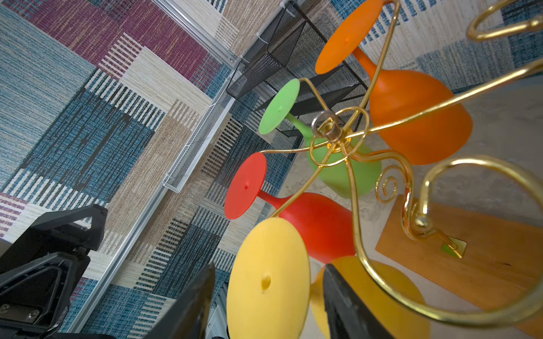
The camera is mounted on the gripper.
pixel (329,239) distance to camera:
24 centimeters
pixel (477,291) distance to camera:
26 centimeters
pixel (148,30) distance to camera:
63 centimeters
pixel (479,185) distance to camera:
32 centimeters
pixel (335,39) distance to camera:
21 centimeters
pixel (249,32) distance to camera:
60 centimeters
